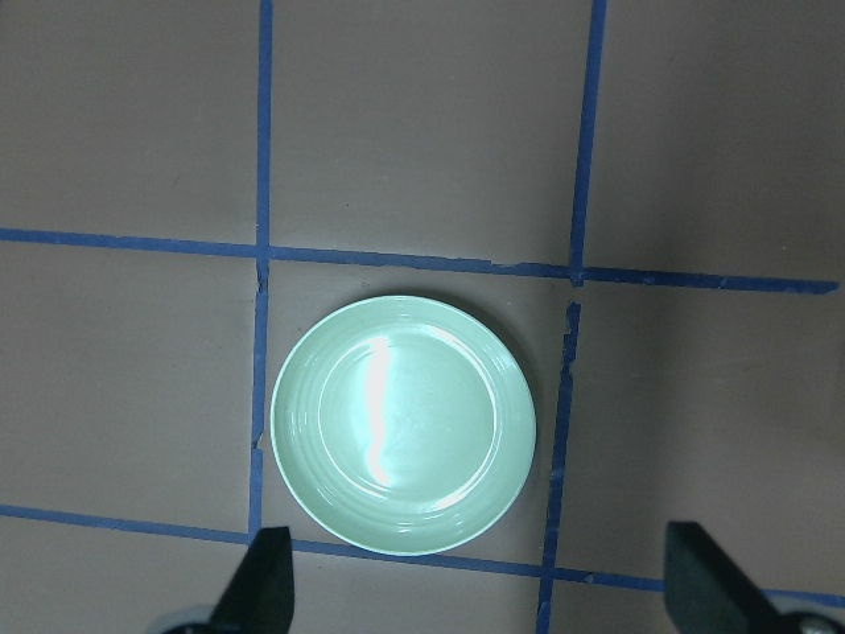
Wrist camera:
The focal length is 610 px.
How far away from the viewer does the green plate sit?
Maybe 48.5cm.
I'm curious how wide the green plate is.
Close to 20.6cm.
